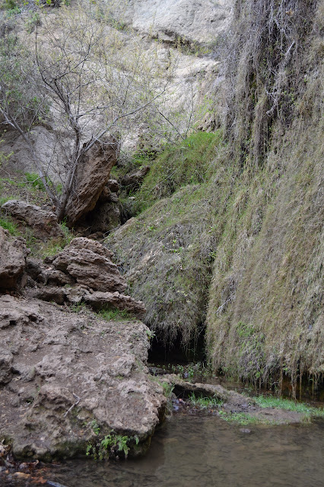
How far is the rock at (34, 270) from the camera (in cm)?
597.7
